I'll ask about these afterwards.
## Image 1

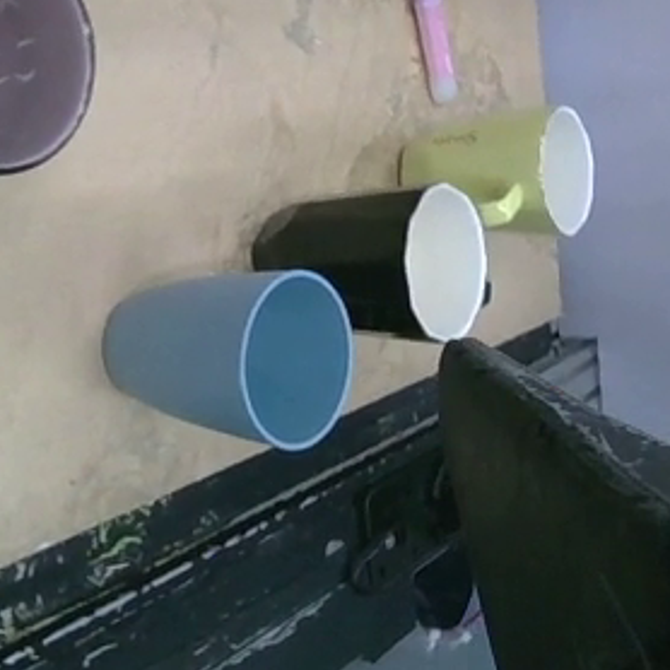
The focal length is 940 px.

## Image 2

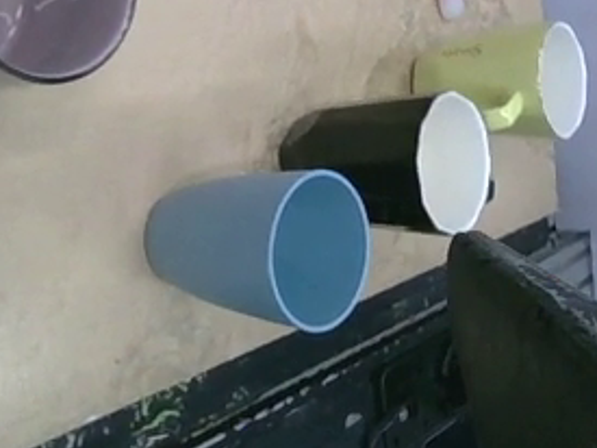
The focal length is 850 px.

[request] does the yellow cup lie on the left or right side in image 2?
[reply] right
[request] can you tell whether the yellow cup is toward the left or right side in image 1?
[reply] right
